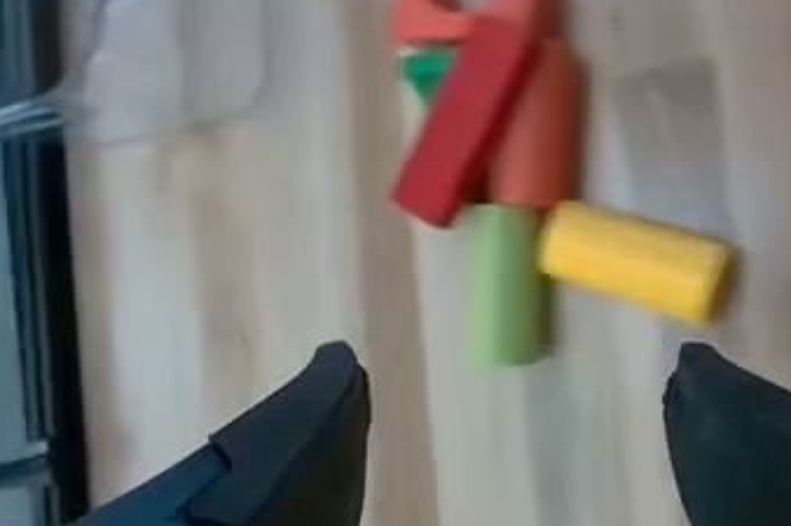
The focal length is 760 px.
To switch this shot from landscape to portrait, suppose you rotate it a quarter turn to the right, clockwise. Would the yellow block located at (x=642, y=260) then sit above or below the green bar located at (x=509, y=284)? below
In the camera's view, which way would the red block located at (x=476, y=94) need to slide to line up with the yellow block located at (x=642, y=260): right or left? right
